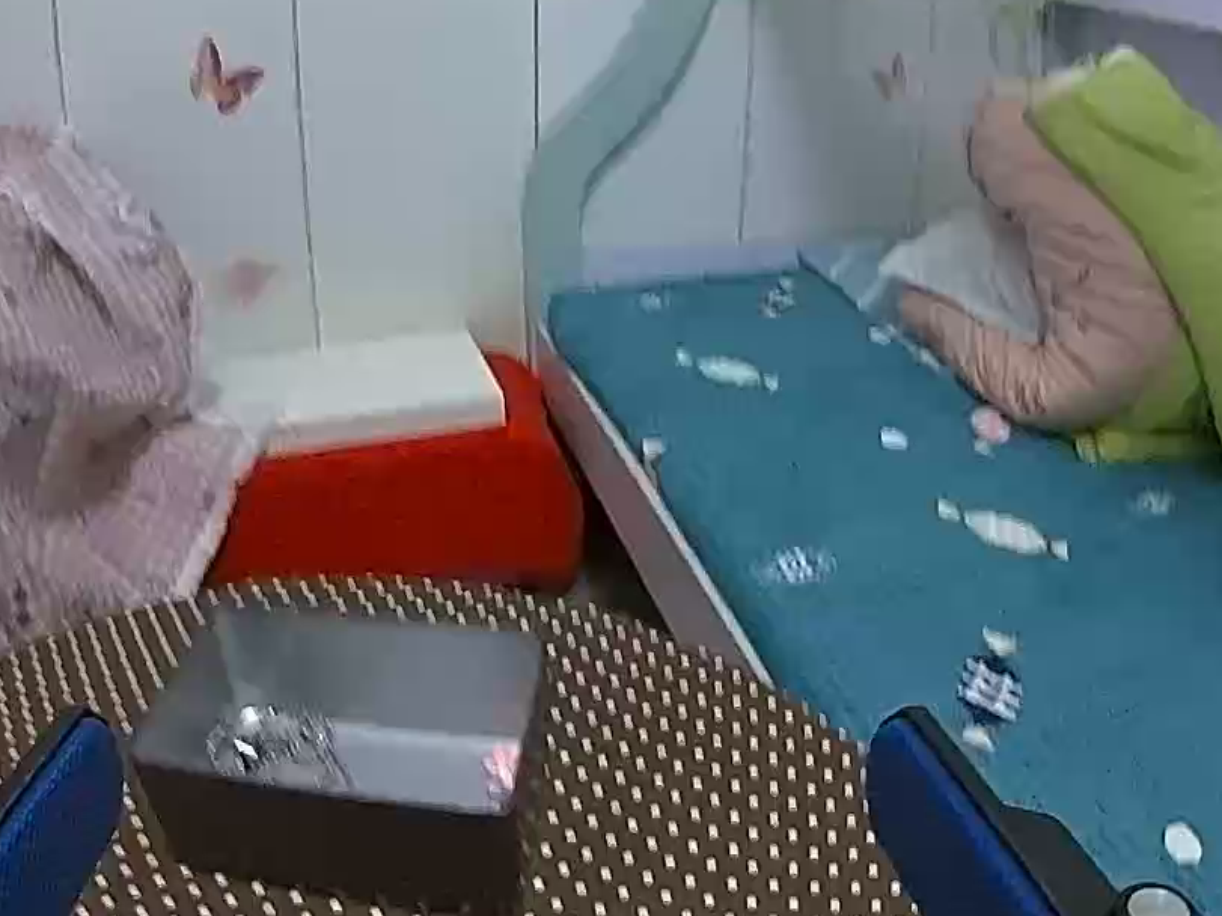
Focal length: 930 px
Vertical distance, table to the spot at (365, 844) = 4.0 cm
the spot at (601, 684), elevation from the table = 0.0 cm
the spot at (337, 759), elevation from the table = 6.7 cm
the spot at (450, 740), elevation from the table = 6.7 cm
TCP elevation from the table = 21.0 cm
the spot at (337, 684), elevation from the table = 6.6 cm
